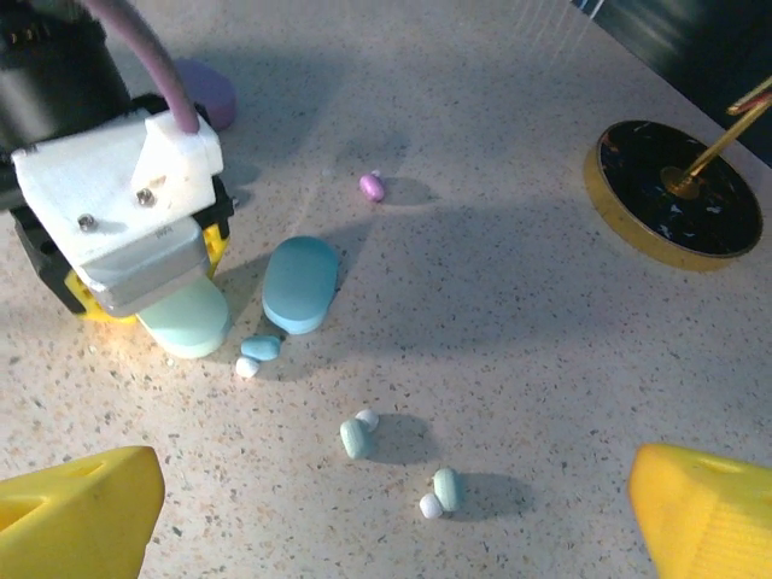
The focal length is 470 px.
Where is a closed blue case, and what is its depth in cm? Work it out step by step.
Pixel: (298, 284)
Edges: (283, 329), (316, 238)
Apparent size = √((316 − 283)² + (329 − 238)²) = 97 px
Actual size ≈ 6.0 cm
Depth = focal length × actual size ÷ apparent size = 470 × 6.0 ÷ 97 = 29.1 cm
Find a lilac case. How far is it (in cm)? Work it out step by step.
Pixel: (208, 92)
Edges: (187, 58), (233, 122)
Apparent size = √((233 − 187)² + (122 − 58)²) = 79 px
Actual size ≈ 5.7 cm
Depth = focal length × actual size ÷ apparent size = 470 × 5.7 ÷ 79 = 33.9 cm
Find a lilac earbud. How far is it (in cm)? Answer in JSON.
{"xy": [373, 187], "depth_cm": 33.8}
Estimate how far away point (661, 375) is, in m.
0.32
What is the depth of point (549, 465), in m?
0.27
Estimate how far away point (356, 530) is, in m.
0.24
